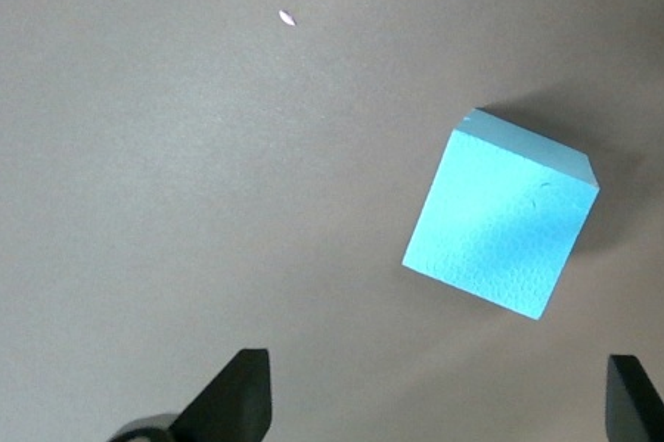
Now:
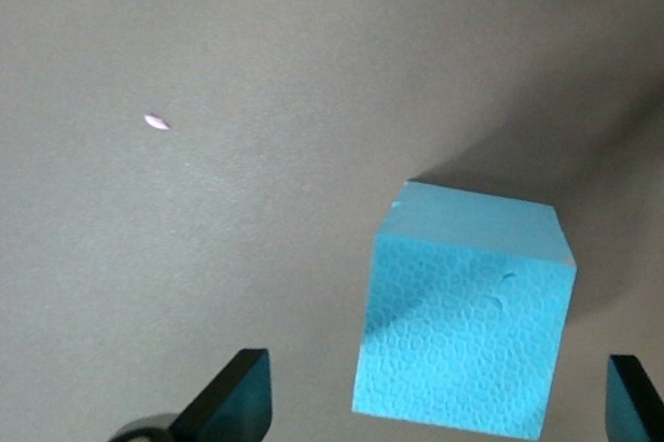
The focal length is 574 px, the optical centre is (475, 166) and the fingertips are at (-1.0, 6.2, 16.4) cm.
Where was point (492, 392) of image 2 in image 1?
[511, 273]
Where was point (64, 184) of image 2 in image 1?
[202, 53]
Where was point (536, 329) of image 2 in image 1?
[558, 230]
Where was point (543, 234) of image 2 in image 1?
[577, 165]
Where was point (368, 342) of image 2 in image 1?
[427, 212]
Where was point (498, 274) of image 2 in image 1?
[538, 181]
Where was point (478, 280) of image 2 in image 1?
[522, 182]
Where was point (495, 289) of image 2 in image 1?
[533, 192]
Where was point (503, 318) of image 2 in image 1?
[535, 215]
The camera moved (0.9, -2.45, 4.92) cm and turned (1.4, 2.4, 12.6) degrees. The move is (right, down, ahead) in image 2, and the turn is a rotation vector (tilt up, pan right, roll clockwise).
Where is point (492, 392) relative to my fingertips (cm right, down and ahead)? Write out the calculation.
In image 1: (511, 273)
Lens distortion: small
With the camera's turn undone = (511, 273) rotated by (-1.4, -2.4, -12.6) degrees = (511, 279)
Shift in y = 279 − 392 = -113 px
Pixels from centre = 279 − 166 = 113 px
Depth = (focal length × move down − pixels from centre × move ahead) ÷ shift = (574 × (-2.45) − 113 × 4.92) ÷ (-113) = (-1406.3 − 555.96) ÷ (-113) = -1962.26 ÷ (-113) = 17.4 cm
Right of the camera = (x − centre x) × depth ÷ focal length = (492 − 475) × 17.4 ÷ 574 = 0.5 cm
Down from the camera = (y − centre y) × depth ÷ focal length = (392 − 166) × 17.4 ÷ 574 = 6.9 cm
From the fingertips = (right, down, depth) − fingertips = (0.5, 6.9, 17.4) − (-1.0, 6.2, 16.4) = (1.5, 0.7, 1.0) cm
Between the fingers? maybe
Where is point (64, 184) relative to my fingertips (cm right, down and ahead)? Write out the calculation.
In image 1: (202, 53)
Lens distortion: small
With the camera's turn undone = (202, 53) rotated by (-1.4, -2.4, -12.6) degrees = (156, 131)
Shift in x = 156 − 64 = 92 px
Pixels from centre = 156 − 475 = -319 px
Depth = (focal length × move right − pixels from centre × move ahead) ÷ shift = (574 × 0.9 − (-319) × 4.92) ÷ 92 = (516.6 − (-1569.48)) ÷ 92 = 2086.08 ÷ 92 = 22.7 cm
Right of the camera ≈ -16.5 cm
Down from the camera ≈ 0.7 cm
From the fingertips = (right, down, depth) − fingertips = (-16.5, 0.7, 22.7) − (-1.0, 6.2, 16.4) = (-15.5, -5.5, 6.3) cm
Between the fingers? no
